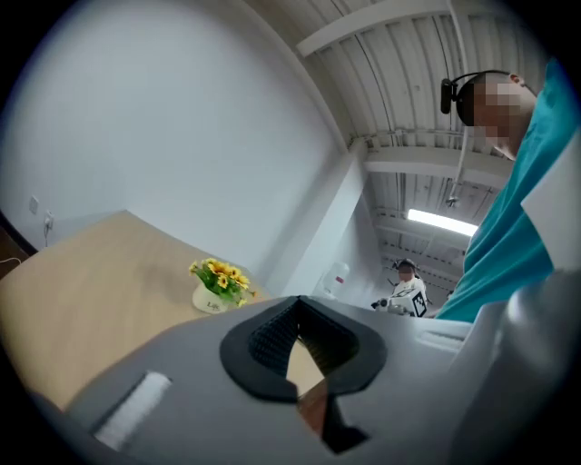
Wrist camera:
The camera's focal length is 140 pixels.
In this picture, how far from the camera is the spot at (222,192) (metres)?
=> The spot at (222,192) sits about 0.88 metres away.
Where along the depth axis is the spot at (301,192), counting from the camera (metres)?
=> Somewhere near 1.38 metres.
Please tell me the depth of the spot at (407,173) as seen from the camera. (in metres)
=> Around 1.75 metres.
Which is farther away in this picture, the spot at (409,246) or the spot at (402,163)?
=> I think the spot at (409,246).
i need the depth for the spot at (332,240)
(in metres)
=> I'd estimate 1.53 metres.
